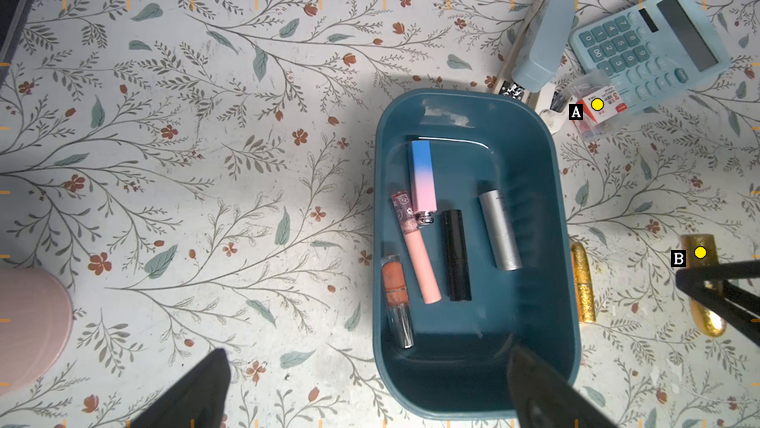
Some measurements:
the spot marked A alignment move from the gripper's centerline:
Right by 26.2 cm, up by 3.5 cm
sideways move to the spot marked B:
Right by 25.0 cm
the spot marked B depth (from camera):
21.1 cm
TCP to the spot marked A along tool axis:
27.0 cm
